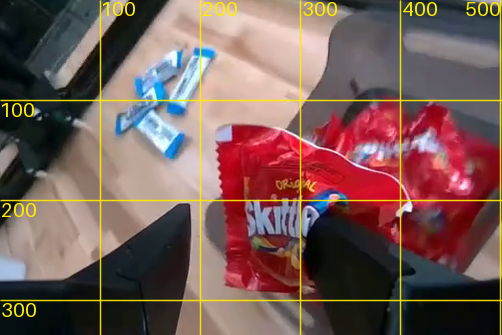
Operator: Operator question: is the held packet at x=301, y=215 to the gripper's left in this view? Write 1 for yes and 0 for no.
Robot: 0
